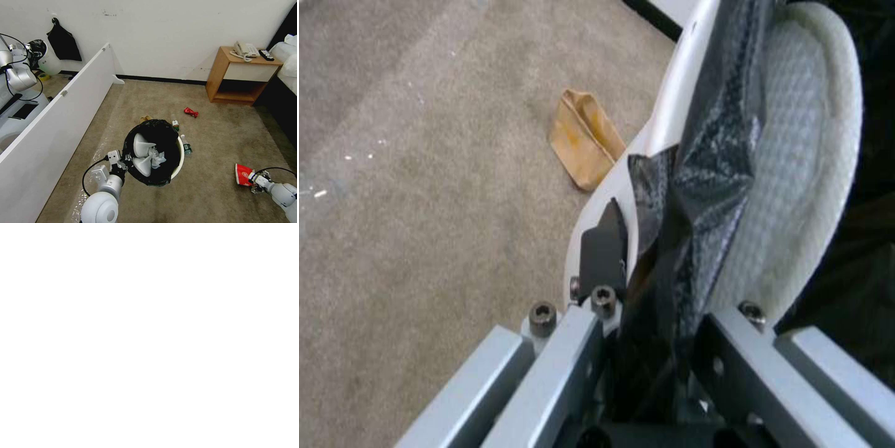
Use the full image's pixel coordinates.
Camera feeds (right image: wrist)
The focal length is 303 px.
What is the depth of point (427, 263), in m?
0.415
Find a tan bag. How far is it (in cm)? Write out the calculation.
Position in the image: (582, 146)
Opposite edges: (556, 155), (610, 120)
Size in the image = √((610 - 556)² + (155 - 120)²) = 64 px
True size ≈ 12.6 cm
Distance = focal length · true size / size in the image = 303 · 12.6 / 64 = 59.7 cm
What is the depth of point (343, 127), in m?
0.439
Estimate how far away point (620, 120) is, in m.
0.779
